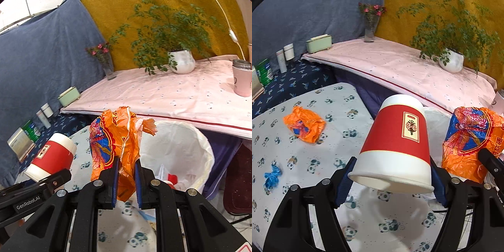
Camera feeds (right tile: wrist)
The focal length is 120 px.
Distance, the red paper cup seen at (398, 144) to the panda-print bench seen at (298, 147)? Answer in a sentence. The estimated distance from the panda-print bench seen at (298, 147) to the red paper cup seen at (398, 144) is 0.288 m.
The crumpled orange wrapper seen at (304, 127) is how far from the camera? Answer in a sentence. The crumpled orange wrapper seen at (304, 127) is at a depth of 0.284 m.
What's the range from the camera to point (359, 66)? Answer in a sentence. The z-distance from the camera to point (359, 66) is 0.467 m.
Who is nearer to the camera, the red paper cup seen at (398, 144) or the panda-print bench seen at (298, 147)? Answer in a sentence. Comparing how far the red paper cup seen at (398, 144) and the panda-print bench seen at (298, 147) are from the camera, the nearer is the red paper cup.
